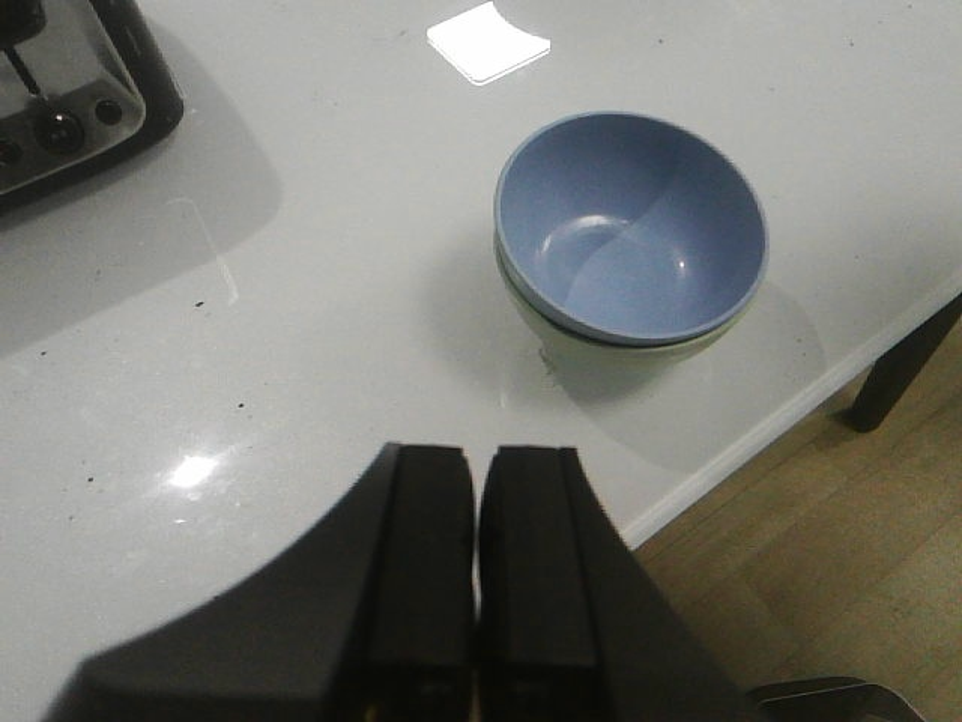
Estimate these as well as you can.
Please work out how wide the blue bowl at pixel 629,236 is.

Looks like 13.0 cm.

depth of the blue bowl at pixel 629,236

41.6 cm.

